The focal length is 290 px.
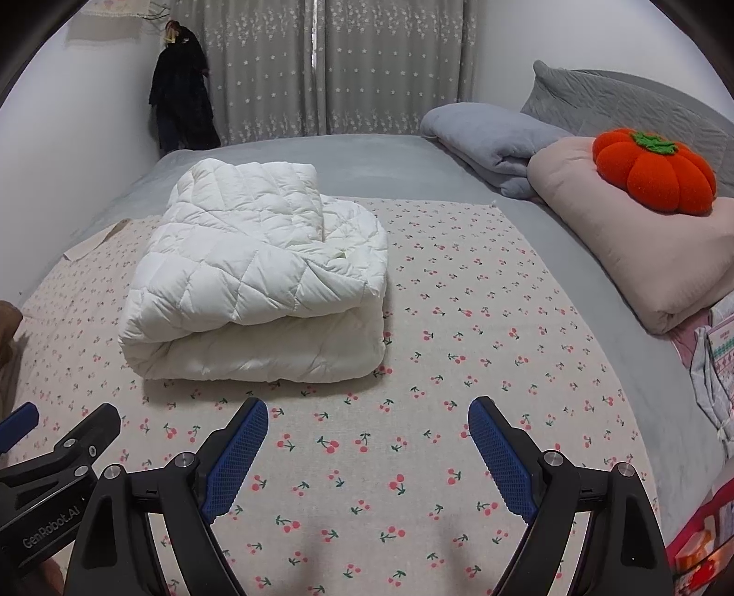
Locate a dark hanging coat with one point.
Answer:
(183, 104)

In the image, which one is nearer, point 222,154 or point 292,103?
point 222,154

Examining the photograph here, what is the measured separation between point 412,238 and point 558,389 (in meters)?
0.271

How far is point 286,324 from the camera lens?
208 millimetres

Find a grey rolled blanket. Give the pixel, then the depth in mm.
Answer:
(487, 140), 638 mm

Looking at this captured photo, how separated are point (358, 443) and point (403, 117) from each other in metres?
2.400

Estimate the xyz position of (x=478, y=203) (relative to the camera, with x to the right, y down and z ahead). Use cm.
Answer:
(22.7, -19.9, 53.6)

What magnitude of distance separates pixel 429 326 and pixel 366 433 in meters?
0.121

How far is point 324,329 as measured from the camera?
21.1cm

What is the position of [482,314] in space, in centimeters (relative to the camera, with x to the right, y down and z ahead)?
(12.0, 1.5, 27.9)

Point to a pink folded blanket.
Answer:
[646,247]

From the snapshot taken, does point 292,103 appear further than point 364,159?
Yes

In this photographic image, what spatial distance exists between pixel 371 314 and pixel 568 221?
22.69 inches

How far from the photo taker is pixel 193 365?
0.196 metres

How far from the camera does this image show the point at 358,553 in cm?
12.8

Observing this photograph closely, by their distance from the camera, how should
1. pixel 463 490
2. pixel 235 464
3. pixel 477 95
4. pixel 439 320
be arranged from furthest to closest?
pixel 477 95
pixel 439 320
pixel 463 490
pixel 235 464

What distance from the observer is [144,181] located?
0.817 m

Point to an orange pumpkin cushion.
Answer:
[654,171]

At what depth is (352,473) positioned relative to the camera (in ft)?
0.567

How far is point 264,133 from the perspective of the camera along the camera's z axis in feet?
6.330

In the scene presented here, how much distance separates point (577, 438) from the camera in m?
0.170
